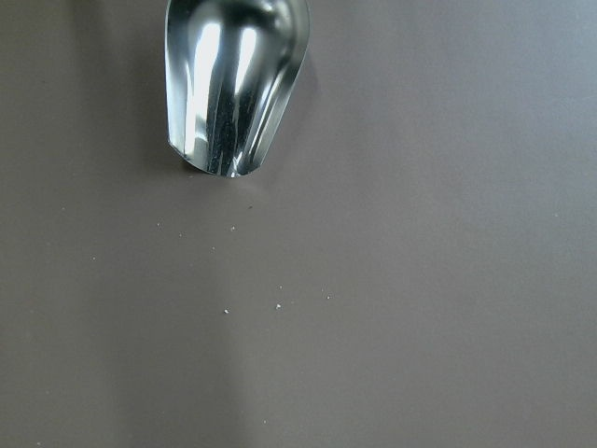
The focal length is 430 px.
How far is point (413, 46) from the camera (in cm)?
33.0
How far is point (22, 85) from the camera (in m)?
0.323
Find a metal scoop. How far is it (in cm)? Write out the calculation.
Pixel: (233, 84)
Endpoints: (166, 88), (293, 88)
Size in the image = 293 − 166 = 127 px
Real size ≈ 8.9 cm
Distance = focal length × real size / size in the image = 430 × 8.9 / 127 = 30.1 cm
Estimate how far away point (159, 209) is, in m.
0.325
